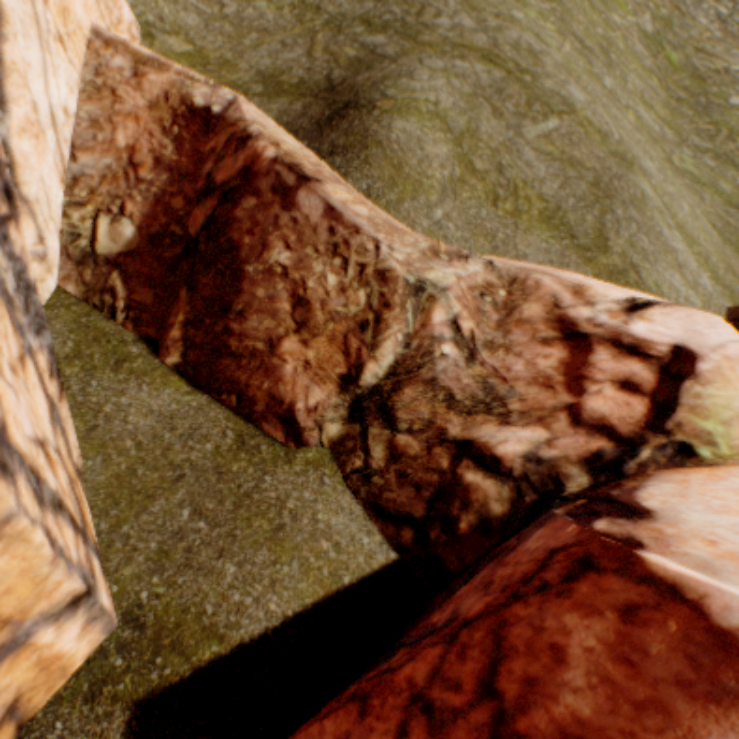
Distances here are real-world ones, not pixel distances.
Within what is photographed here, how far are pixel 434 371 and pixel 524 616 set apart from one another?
398 cm

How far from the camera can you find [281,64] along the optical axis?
14.3 meters

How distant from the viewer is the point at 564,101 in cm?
1444

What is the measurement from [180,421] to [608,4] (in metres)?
26.3

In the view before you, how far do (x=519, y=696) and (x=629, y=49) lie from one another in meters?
26.1

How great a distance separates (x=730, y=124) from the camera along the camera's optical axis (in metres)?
23.9

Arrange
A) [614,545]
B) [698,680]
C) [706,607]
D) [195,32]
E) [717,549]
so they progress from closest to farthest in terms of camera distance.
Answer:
[698,680] < [706,607] < [614,545] < [717,549] < [195,32]

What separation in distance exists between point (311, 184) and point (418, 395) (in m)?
3.50

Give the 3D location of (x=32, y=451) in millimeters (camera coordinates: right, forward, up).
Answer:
(-2981, 5007, -732)

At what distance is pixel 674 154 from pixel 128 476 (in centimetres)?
1911

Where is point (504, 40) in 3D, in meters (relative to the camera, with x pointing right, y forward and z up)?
(3.17, 15.74, 7.90)

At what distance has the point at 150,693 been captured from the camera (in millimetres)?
5281

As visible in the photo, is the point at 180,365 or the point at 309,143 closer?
the point at 180,365

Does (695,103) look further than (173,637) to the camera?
Yes

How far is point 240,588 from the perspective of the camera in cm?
618

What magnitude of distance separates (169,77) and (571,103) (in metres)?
8.84

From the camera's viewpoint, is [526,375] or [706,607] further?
[526,375]

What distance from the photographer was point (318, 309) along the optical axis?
8.22 m

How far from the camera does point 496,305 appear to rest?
864cm

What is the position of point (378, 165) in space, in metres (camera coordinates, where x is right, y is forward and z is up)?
(0.11, 11.20, 3.60)

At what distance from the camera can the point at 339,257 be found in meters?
8.46

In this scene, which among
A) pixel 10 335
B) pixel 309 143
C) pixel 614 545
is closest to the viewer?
pixel 614 545

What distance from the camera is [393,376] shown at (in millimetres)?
7933
